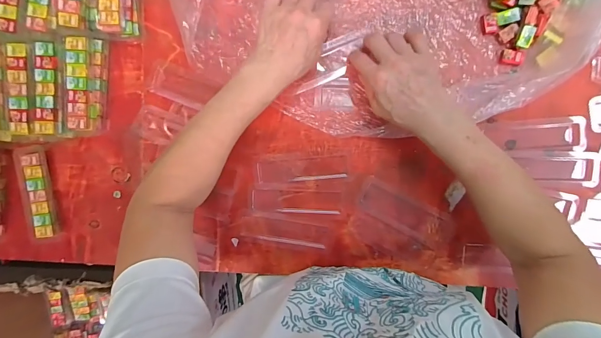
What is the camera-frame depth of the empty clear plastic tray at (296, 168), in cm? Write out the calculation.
Opposite edges: (256, 171), (348, 166)
Actual size across the view ≈ 12.8 cm
Size in pixels = √((348 − 256)² + (171 − 166)²) = 92 px
Focal length ≈ 320 px
Distance = focal length × actual size ÷ size in pixels = 320 × 12.8 ÷ 92 = 44.5 cm
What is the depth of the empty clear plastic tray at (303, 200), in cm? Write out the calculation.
Opposite edges: (251, 199), (342, 204)
Actual size across the view ≈ 12.8 cm
Size in pixels = √((342 − 251)² + (204 − 199)²) = 91 px
Distance = focal length × actual size ÷ size in pixels = 320 × 12.8 ÷ 91 = 45.0 cm
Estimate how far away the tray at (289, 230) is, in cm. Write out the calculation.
Opposite edges: (237, 225), (329, 239)
Actual size across the view ≈ 13.3 cm
Size in pixels = √((329 − 237)² + (239 − 225)²) = 93 px
Distance = focal length × actual size ÷ size in pixels = 320 × 13.3 ÷ 93 = 45.8 cm
